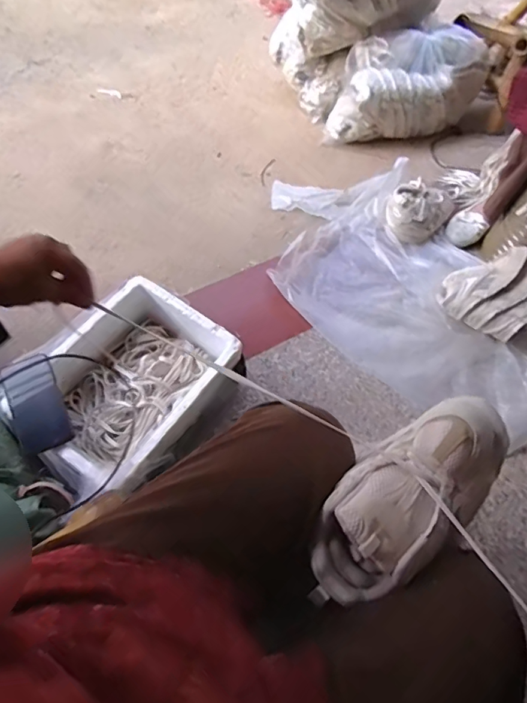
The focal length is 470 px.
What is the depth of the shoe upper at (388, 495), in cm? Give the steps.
Opposite edges: (319, 585), (494, 410)
True span ≈ 24.7 cm
Span in the image = √((494 - 319)² + (585 - 410)²) = 247 px
Distance from the camera = focal length · true span / span in the image = 470 · 24.7 / 247 = 47.0 cm
